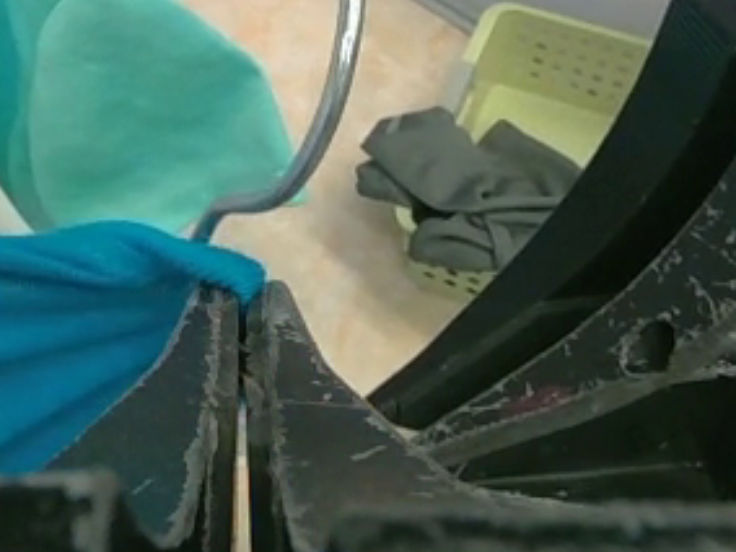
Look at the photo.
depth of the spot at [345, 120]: 78.8 centimetres
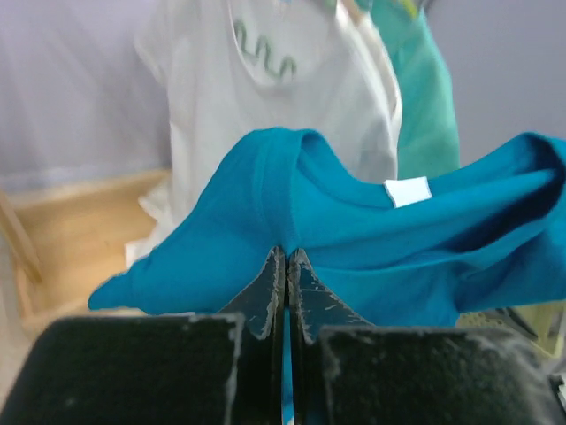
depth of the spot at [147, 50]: 56.6 centimetres
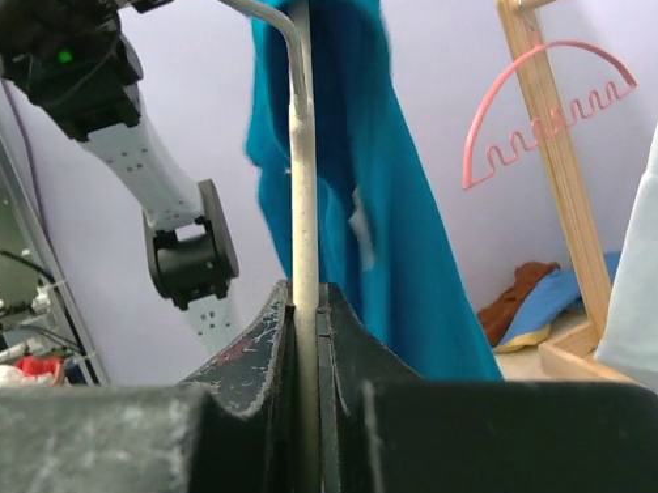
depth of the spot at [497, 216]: 108.6 centimetres
